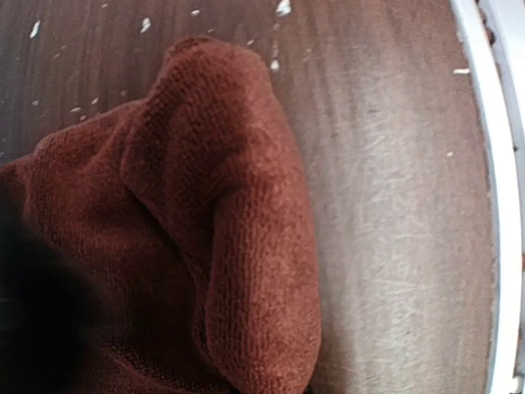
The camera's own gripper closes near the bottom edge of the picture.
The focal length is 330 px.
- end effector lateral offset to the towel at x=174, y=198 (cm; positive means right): -2.6
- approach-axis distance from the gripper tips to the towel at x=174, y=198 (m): 0.017
